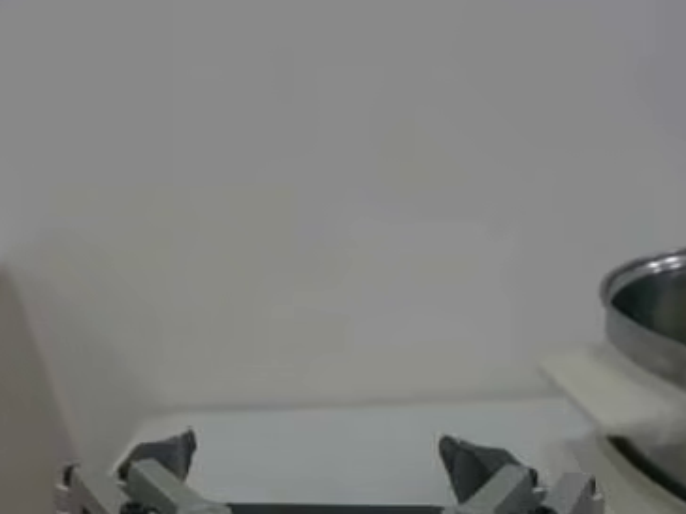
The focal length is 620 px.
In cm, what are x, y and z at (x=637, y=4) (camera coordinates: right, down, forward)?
(29.4, -25.2, 65.8)

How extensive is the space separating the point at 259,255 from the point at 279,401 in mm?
181

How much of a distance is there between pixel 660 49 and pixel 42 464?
0.876m

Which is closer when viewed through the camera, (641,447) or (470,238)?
(641,447)

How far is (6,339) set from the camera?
745 mm

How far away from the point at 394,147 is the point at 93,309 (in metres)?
0.406

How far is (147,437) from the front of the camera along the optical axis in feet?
2.243

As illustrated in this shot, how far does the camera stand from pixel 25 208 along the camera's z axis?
715 millimetres

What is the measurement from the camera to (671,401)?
0.910 ft

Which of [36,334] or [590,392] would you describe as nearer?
[590,392]

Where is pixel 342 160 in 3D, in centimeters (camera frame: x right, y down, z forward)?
(-0.3, -10.5, 69.3)

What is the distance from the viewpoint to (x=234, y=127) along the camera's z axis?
0.690 metres

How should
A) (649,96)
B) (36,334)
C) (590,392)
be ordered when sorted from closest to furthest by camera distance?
(590,392)
(649,96)
(36,334)

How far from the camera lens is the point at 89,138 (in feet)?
2.288

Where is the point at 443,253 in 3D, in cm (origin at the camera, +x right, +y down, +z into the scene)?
(11.1, -0.3, 70.9)

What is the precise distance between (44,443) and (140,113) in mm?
444

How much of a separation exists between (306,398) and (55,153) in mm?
412

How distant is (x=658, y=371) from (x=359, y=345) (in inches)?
17.94

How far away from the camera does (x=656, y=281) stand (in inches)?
16.74

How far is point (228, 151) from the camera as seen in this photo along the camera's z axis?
2.281 feet

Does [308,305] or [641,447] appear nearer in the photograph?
[641,447]

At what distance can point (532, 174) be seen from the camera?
2.266 ft

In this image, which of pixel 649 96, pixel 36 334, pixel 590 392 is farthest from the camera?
pixel 36 334
